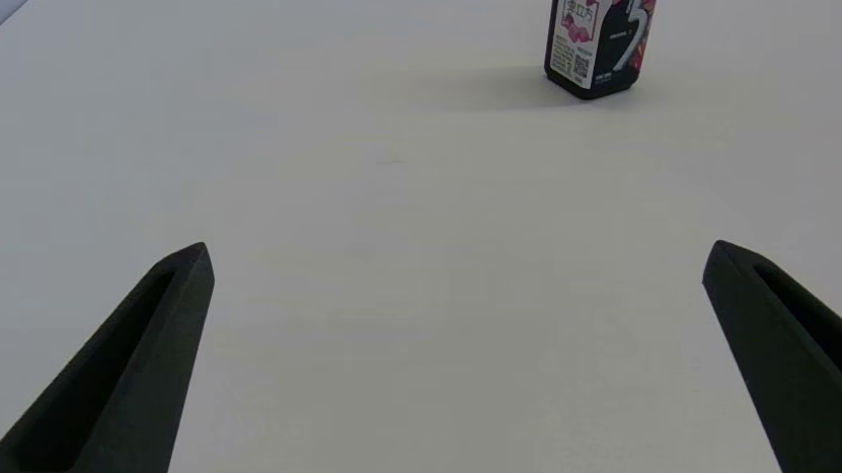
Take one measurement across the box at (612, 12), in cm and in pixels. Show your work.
Actual size: about 5.2 cm
Endpoints: (552, 3), (650, 19)
Size in pixels = sqrt((650 - 552)^2 + (19 - 3)^2) = 99 px
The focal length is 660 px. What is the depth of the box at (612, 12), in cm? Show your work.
Depth = focal length * actual size / size in pixels = 660 * 5.2 / 99 = 34.7 cm
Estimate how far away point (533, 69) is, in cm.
39.0
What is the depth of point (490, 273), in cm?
25.7
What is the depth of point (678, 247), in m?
0.268
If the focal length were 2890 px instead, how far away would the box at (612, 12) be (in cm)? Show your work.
Depth = focal length * actual size / size in pixels = 2890 * 5.2 / 99 = 151.8 cm
